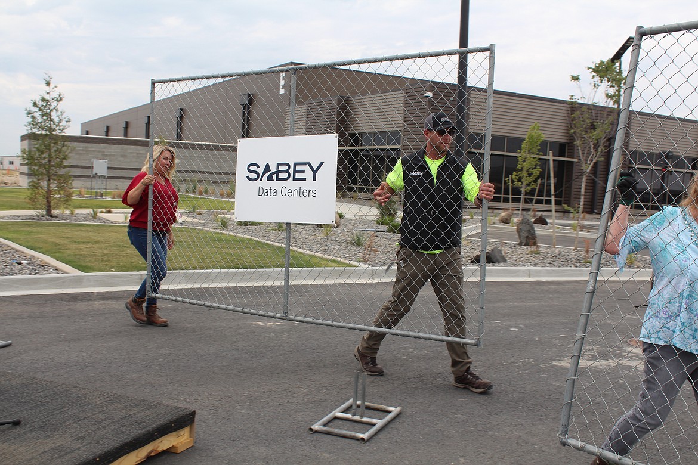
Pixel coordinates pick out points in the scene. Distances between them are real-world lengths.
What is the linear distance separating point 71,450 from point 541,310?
6.40m

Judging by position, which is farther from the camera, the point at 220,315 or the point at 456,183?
the point at 220,315

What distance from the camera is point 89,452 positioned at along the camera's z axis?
2.83 meters

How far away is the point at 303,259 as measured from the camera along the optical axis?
10.8 meters

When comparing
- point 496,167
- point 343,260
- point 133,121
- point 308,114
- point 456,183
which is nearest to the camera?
point 456,183

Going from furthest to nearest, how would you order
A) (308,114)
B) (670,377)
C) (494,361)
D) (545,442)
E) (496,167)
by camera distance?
(496,167) > (308,114) > (494,361) > (545,442) > (670,377)

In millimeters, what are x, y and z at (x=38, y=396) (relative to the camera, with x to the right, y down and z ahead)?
(-1976, 1046, 3641)

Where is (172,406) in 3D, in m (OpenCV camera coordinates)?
(-1.09, 1.07, 3.53)

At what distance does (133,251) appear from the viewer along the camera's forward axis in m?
10.5

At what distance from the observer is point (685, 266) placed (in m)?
2.86

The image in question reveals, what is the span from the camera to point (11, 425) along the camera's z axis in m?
3.19

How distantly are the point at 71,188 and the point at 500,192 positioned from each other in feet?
70.9

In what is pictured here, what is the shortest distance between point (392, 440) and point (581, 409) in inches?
62.9

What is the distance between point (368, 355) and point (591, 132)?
79.6 feet

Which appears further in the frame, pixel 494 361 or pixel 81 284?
pixel 81 284

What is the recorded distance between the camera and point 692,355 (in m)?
2.84

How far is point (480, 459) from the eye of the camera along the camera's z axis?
3.45 m

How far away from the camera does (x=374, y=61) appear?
182 inches

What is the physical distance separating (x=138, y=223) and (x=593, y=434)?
16.3 feet

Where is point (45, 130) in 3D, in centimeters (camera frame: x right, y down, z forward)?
(-815, -274, 1534)

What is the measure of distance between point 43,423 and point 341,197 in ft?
11.6

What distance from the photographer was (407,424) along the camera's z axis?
395 centimetres
